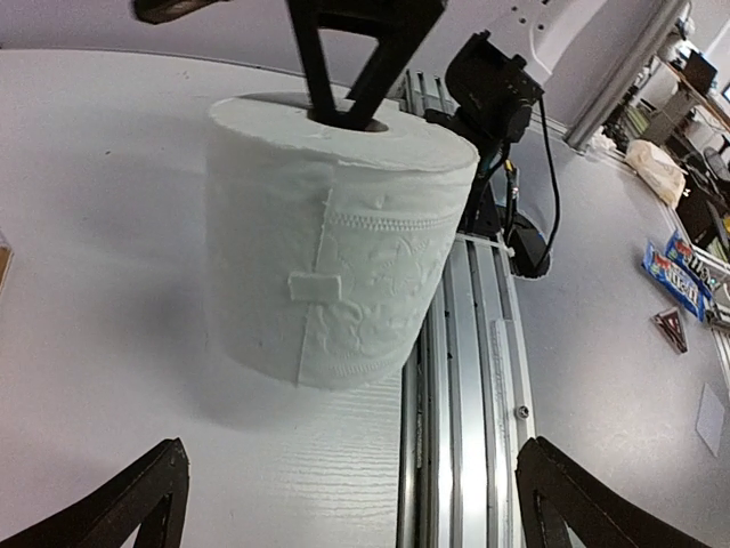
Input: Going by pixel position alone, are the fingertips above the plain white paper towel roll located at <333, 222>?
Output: no
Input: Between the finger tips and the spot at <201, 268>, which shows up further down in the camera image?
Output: the finger tips
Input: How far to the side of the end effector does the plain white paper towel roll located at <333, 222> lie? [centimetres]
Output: left 0.6
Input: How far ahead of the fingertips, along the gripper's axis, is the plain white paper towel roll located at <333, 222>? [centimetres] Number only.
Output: 5.5
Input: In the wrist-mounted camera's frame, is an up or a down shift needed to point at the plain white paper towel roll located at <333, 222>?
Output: up
